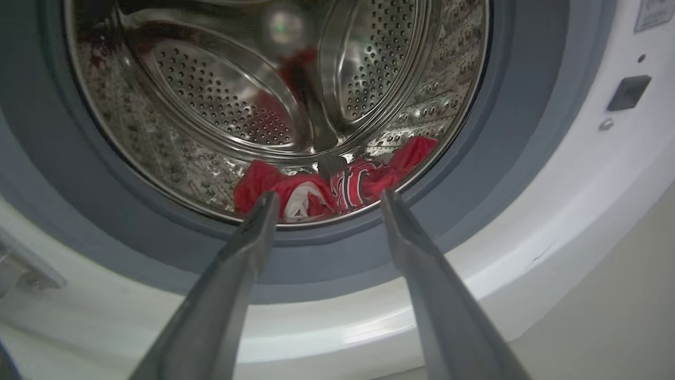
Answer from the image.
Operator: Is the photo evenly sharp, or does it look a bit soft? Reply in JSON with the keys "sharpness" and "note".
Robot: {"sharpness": "a bit soft", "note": "fine details look slightly smeared"}
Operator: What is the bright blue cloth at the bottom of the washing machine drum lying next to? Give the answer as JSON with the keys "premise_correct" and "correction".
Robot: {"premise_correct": false, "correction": "There is no bright blue cloth in the drum; the cloth lying at the bottom is mainly red."}
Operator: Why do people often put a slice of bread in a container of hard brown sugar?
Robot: The sugar takes up moisture from the bread and becomes soft again.
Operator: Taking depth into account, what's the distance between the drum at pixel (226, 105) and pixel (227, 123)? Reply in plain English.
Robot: I'd say 3.9 cm.
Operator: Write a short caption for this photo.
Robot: Gripper reaching toward laundry in a washer
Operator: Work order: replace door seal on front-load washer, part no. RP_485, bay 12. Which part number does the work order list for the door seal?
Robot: The work order lists part number RP_485 for the door seal.
